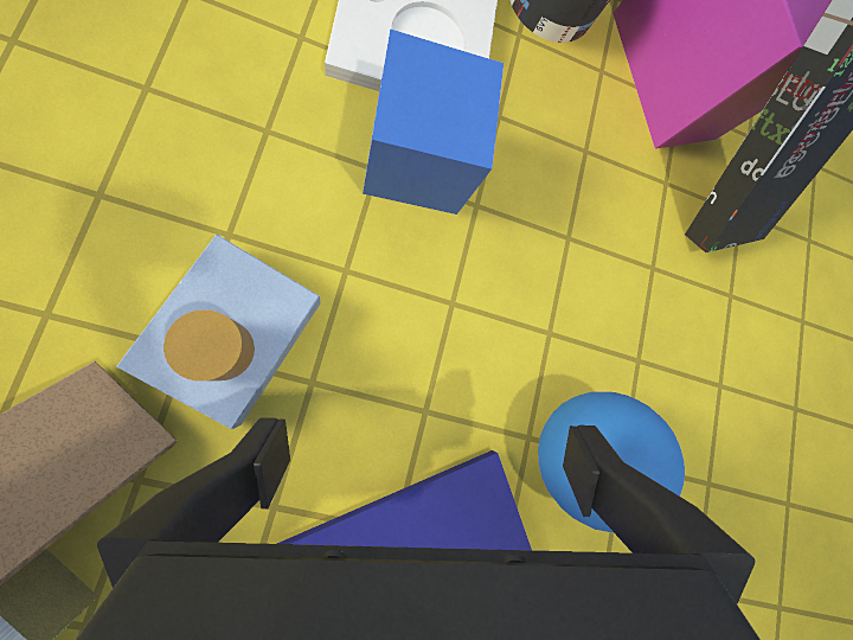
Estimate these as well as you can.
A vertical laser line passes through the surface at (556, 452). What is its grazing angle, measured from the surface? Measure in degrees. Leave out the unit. 12
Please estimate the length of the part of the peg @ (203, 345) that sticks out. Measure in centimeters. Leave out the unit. 2.5
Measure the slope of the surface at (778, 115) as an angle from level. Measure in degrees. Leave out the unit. 90
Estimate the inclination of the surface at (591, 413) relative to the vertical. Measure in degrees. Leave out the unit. 27
